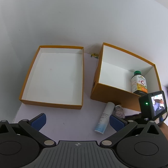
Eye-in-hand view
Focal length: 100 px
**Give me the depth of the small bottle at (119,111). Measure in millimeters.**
336 mm or so.

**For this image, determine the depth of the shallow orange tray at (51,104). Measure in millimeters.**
Its depth is about 325 mm.

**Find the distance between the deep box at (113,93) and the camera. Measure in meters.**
It's roughly 0.318 m from the lens.

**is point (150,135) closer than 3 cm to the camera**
no

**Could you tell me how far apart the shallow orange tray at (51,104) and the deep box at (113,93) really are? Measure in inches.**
About 8.6 in apart.

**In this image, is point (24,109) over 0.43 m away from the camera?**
no

